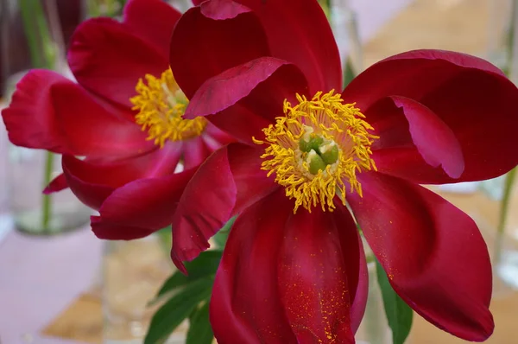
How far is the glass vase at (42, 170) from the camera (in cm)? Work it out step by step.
Endpoints: (45, 150), (45, 234)
Physical size ≈ 5.8 cm
Size in pixels = 234 - 150 = 84 px
Focal length ≈ 1680 px
Depth = focal length × physical size / size in pixels = 1680 × 5.8 / 84 = 116.0 cm
